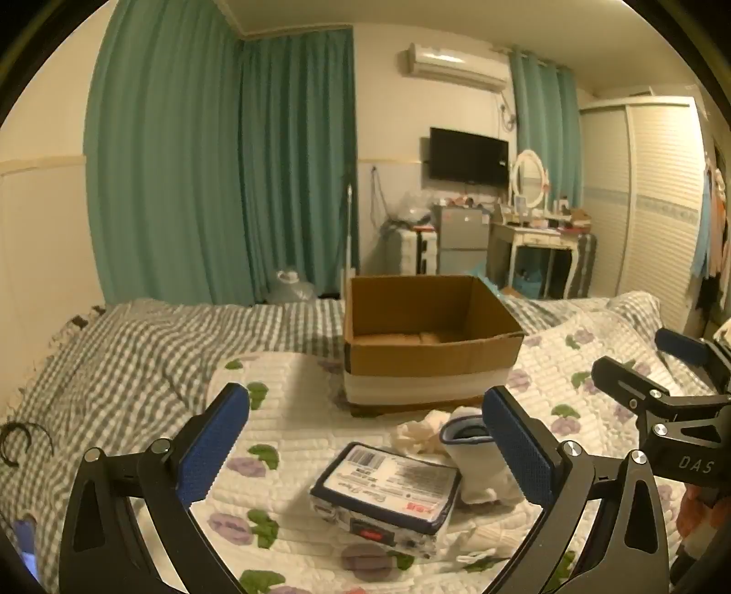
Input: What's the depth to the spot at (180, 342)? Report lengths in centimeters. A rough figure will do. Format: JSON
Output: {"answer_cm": 40}
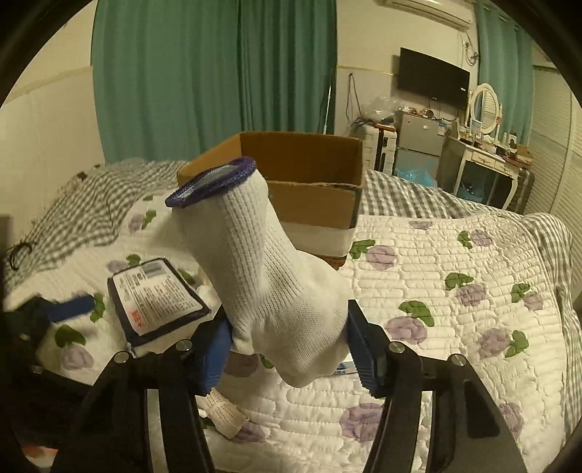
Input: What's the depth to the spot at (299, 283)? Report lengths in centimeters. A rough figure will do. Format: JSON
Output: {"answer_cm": 10}
